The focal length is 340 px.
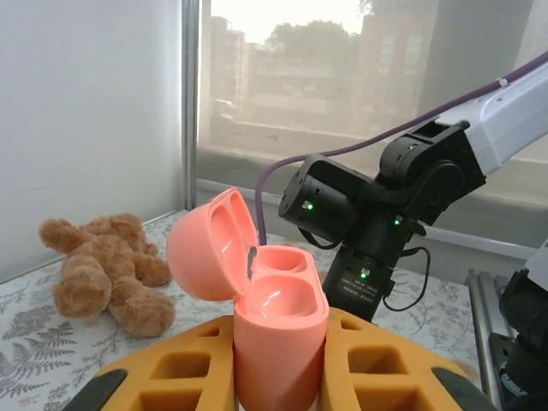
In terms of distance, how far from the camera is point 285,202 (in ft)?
1.03

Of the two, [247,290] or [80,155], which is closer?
[247,290]

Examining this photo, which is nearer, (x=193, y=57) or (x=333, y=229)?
(x=333, y=229)

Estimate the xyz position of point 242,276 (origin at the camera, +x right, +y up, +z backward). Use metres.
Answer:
(-0.006, -0.016, -0.074)

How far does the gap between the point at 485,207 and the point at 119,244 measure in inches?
28.71

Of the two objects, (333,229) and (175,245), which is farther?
(333,229)

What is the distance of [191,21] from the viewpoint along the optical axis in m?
0.82

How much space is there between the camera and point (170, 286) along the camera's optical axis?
1.903 ft

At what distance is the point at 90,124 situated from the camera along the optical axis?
694 mm

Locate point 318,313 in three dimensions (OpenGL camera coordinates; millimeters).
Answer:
(10, -22, -69)

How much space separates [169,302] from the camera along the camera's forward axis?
17.92 inches

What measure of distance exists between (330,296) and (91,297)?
0.28 meters

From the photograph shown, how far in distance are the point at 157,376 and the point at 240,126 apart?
0.88m

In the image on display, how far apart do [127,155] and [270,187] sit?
0.37 metres

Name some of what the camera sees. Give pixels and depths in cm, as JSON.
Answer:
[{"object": "open salmon-pink plastic charging case", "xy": [278, 300], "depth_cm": 7.3}]

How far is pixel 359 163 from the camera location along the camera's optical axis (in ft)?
2.64

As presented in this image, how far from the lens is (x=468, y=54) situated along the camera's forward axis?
0.66m

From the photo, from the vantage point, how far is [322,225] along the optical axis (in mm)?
299
